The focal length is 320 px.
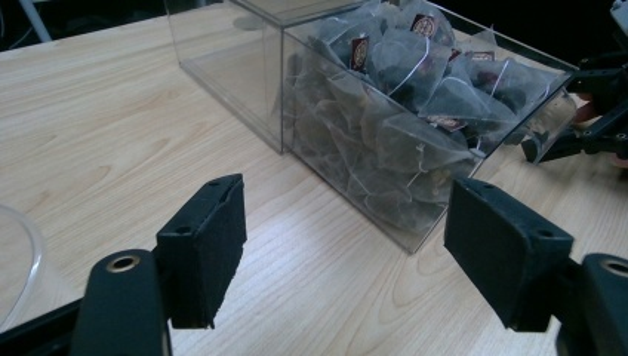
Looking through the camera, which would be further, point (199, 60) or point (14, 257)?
point (199, 60)

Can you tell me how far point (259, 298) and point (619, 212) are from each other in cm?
29.7

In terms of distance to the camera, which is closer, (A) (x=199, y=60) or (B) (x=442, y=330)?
(B) (x=442, y=330)

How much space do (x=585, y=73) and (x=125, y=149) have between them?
0.42m

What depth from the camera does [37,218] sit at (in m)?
0.21

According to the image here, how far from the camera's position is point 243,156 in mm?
270

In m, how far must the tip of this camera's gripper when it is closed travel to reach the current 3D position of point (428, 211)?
0.10

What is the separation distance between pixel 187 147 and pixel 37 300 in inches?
5.52

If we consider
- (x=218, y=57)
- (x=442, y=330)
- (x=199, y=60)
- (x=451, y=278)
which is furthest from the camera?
(x=199, y=60)

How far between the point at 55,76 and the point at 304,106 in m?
0.28

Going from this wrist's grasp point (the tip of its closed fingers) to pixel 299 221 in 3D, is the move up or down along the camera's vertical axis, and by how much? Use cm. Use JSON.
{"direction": "down", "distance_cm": 2.3}

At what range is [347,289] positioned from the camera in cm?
19.9

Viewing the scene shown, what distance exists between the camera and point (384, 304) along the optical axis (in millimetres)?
195

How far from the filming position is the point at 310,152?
0.829 feet

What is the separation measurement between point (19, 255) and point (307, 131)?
0.653 feet

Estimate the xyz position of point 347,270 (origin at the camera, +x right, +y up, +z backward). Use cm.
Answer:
(2.1, -6.0, -20.8)

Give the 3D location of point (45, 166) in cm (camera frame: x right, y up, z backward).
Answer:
(-20.6, 0.9, -24.3)

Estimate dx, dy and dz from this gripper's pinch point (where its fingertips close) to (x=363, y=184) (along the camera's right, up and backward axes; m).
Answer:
(0.024, 0.003, -0.109)

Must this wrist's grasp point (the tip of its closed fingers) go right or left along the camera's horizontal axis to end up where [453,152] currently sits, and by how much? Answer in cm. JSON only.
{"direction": "right", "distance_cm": 6.0}

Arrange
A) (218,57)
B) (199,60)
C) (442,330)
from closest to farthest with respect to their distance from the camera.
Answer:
(442,330) < (218,57) < (199,60)

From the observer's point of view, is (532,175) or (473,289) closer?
(473,289)

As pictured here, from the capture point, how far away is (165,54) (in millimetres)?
370

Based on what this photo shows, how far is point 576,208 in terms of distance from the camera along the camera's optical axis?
0.864ft

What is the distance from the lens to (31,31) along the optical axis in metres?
1.40

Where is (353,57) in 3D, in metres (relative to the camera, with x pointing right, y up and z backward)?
(0.024, 0.076, -0.201)

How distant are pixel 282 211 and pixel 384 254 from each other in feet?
0.26

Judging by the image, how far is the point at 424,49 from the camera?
0.616 feet
